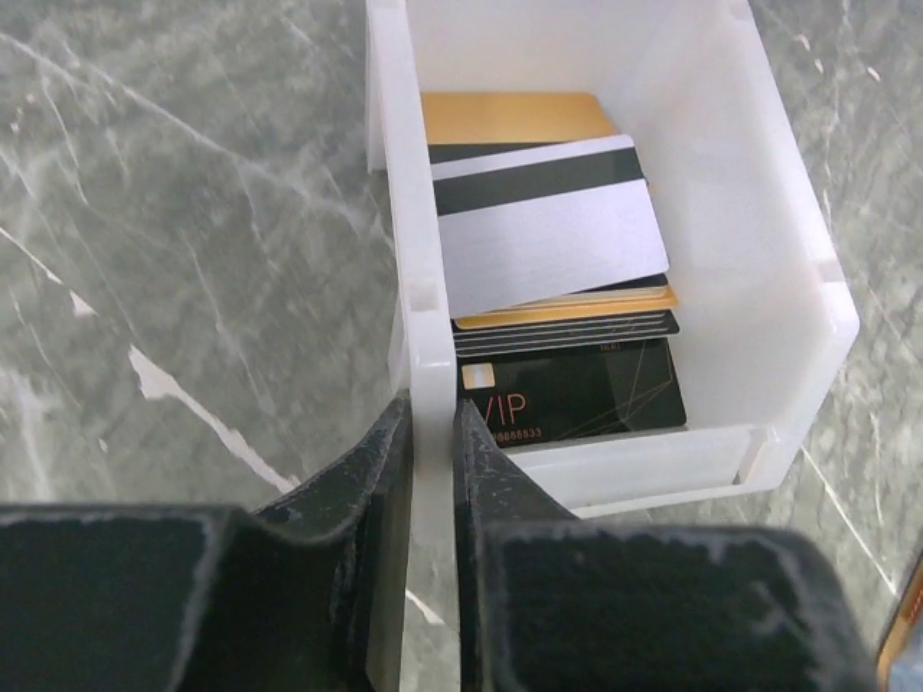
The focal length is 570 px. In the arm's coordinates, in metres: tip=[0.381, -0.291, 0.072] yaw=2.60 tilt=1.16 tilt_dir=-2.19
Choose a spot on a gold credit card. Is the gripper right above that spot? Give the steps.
Gold credit card: pixel (472, 116)
Going straight down, the gripper lands at: (439, 447)
Offset right in the picture ≈ 0.008 m
Offset up in the picture ≈ 0.125 m
Picture right, in the arm's axes = (cos(yaw), sin(yaw)) = (cos(2.60), sin(2.60)) = (-0.857, 0.516)
Picture up, in the arm's axes = (-sin(yaw), cos(yaw)) = (-0.516, -0.857)
Move = offset right · picture right + offset up · picture up = 0.008 · (-0.857, 0.516) + 0.125 · (-0.516, -0.857) = (-0.071, -0.103) m
New position = tip + move = (0.381, -0.291) + (-0.071, -0.103) = (0.310, -0.394) m
Length of the move = √((-0.071)² + (-0.103)²) = 0.125 m
Lined up (within 0.02 m)? 0.125 ≥ 0.02, so no
